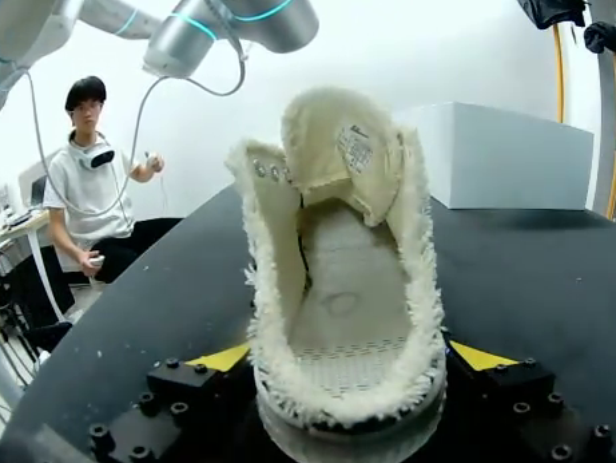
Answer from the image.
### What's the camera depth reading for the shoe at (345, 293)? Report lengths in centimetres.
15.9 cm.

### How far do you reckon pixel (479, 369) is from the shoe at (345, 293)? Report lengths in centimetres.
9.6 cm.

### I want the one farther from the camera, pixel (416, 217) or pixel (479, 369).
Pixel (416, 217).

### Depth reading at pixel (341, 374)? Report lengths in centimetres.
10.3 cm.

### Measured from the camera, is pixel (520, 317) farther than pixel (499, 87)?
No.

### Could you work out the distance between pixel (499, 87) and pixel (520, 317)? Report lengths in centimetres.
133.2 cm.

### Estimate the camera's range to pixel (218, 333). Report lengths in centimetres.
15.2 cm.

